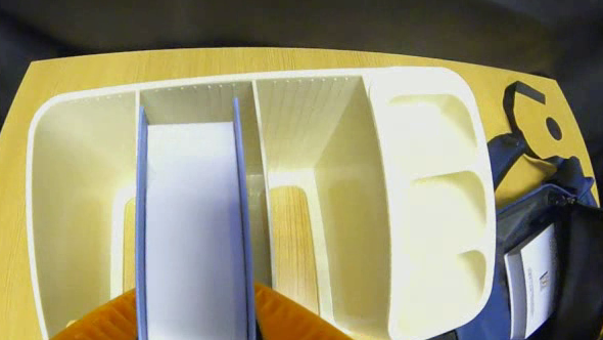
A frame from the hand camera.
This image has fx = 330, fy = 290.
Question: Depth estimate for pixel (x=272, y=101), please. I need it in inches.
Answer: About 9.2 inches.

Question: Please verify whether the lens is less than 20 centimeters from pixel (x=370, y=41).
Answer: No.

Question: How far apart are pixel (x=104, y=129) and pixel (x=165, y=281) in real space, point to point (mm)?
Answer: About 169 millimeters.

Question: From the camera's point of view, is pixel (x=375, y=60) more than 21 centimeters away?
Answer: Yes.

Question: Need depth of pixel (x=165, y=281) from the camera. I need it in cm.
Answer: It's about 10.2 centimeters away.

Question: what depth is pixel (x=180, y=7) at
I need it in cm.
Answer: 35.3 centimeters, roughly.

